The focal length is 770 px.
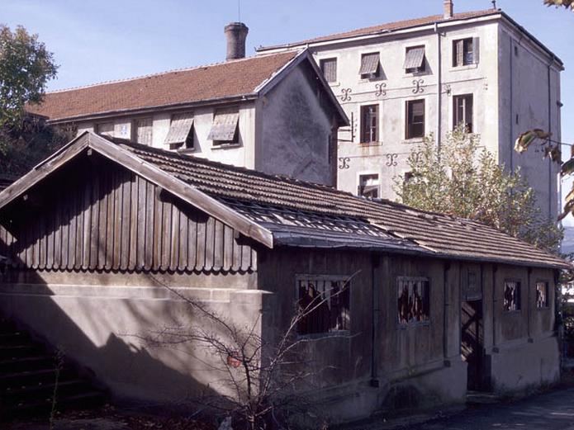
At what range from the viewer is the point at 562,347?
25640 millimetres

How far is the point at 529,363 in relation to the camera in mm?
21735

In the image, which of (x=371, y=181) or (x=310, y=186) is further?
(x=371, y=181)

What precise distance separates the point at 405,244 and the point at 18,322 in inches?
268

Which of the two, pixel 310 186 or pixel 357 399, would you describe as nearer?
pixel 357 399

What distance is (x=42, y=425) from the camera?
10218mm

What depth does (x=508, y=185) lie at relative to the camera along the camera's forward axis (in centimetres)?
2692

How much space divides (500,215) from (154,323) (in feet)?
60.7

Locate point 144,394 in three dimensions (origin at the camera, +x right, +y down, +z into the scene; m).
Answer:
(-2.10, 2.64, 11.36)

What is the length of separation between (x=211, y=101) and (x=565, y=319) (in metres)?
17.5

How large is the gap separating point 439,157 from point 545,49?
42.0ft

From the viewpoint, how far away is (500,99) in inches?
1300

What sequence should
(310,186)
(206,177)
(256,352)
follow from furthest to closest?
(310,186) > (206,177) > (256,352)

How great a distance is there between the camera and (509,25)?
33832mm

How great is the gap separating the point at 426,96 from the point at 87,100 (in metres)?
14.8

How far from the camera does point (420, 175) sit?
28.5 metres

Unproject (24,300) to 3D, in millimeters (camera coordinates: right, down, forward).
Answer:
(-4365, 1428, 12876)

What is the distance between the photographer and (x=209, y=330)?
1078cm

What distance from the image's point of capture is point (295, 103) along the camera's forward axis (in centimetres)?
2677

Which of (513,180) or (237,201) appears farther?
(513,180)

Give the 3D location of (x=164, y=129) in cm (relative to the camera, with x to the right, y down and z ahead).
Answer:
(-435, -306, 2744)

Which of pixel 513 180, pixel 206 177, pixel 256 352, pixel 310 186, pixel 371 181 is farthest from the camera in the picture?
pixel 371 181

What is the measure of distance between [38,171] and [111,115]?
16753mm
